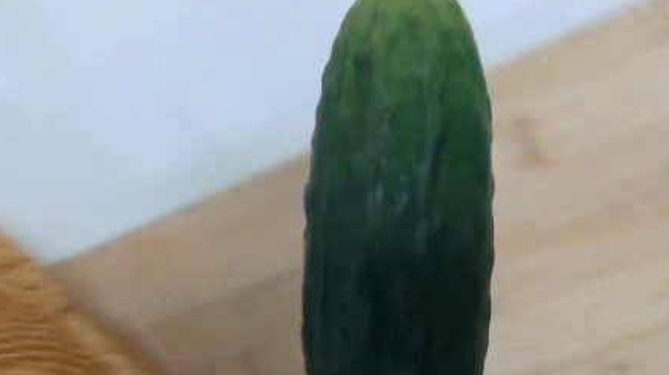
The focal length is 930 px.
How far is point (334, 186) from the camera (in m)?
0.16
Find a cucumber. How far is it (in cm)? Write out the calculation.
Pixel: (399, 189)
Edges: (305, 264), (492, 268)
Span in pixels = sqrt((492 - 305)**2 + (268 - 264)**2) = 187 px
Physical span ~ 3.3 cm
Distance = focal length * physical span / span in pixels = 930 * 3.3 / 187 = 16.4 cm
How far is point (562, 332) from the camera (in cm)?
34.7
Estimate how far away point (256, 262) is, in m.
0.39
